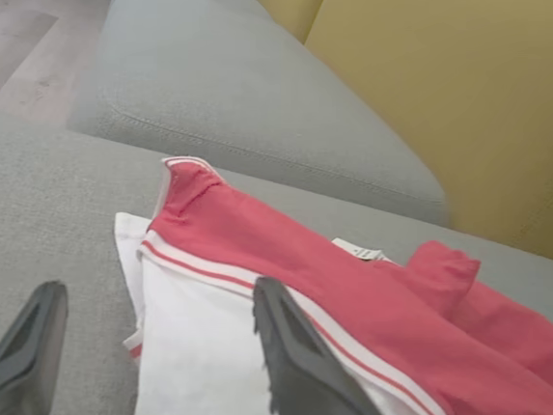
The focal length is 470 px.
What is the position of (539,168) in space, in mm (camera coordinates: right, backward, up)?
(342, -729, 49)

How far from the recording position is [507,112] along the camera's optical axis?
2.614ft

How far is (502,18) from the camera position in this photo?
34.46 inches

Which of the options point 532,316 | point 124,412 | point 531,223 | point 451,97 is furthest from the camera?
point 451,97

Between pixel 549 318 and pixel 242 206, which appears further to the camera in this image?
pixel 549 318

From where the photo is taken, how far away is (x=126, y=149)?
1.309 ft

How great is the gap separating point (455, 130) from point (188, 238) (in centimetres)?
74.1

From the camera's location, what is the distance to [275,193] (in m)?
0.441

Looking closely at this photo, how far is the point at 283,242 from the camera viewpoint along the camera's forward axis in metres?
0.241

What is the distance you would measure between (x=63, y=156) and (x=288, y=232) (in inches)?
7.83

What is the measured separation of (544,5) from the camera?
818 millimetres

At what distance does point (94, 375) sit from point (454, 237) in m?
0.407

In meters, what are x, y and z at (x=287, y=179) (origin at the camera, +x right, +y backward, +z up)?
(0.012, -0.653, 0.036)

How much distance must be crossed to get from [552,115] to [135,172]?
60.2 centimetres

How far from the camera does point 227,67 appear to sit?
79.2 cm

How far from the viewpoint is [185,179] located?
244mm

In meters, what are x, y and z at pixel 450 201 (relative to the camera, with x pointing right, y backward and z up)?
(0.267, -0.835, 0.007)

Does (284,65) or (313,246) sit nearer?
(313,246)

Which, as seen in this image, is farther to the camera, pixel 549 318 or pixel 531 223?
pixel 531 223

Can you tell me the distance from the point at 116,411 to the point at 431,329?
154 millimetres

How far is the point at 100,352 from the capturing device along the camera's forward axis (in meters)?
0.199

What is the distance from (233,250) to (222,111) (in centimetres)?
44.4

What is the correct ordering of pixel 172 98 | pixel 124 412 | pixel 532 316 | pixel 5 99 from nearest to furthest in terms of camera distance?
pixel 124 412 < pixel 532 316 < pixel 172 98 < pixel 5 99
